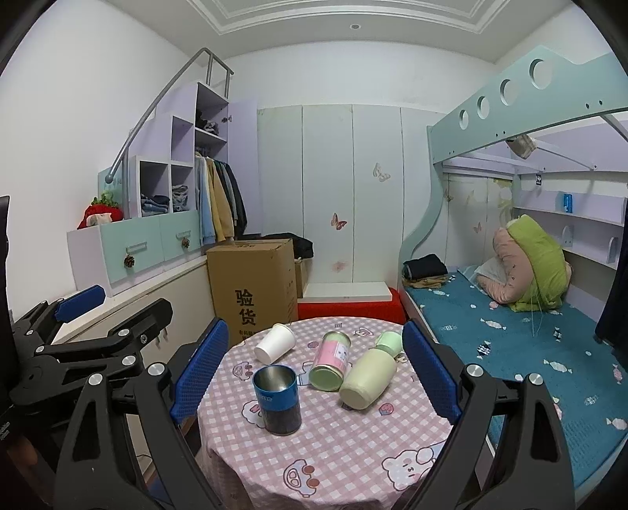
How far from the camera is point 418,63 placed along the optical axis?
149.4cm

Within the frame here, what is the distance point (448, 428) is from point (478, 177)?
79.75 inches

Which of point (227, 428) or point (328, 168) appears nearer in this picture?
point (227, 428)

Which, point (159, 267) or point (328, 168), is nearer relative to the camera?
point (159, 267)

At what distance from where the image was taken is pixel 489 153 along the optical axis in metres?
1.54

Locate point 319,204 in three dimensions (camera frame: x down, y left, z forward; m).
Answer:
(-0.388, -0.049, 1.852)

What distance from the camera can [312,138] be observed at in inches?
68.61

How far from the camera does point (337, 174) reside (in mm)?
1788

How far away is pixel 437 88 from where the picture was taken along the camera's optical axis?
60.41 inches

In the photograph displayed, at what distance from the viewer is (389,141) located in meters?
1.69

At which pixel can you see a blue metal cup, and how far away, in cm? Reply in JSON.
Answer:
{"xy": [277, 398], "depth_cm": 29.2}

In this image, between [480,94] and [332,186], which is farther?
[332,186]

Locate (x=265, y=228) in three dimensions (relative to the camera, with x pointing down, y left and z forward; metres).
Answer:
(-0.218, 0.390, 1.929)

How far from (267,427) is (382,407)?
204 millimetres

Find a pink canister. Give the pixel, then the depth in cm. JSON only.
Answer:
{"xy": [333, 366], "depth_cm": 41.2}

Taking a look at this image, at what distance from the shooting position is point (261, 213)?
1.86m

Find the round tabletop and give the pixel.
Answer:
(353, 463)

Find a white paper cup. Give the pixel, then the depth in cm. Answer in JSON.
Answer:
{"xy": [275, 347], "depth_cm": 51.2}

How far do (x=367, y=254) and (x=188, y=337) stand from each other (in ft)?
4.66

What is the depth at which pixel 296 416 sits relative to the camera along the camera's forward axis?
0.32 metres

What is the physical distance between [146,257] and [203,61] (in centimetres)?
207.7

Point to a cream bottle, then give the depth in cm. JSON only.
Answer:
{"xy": [371, 373], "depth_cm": 37.4}
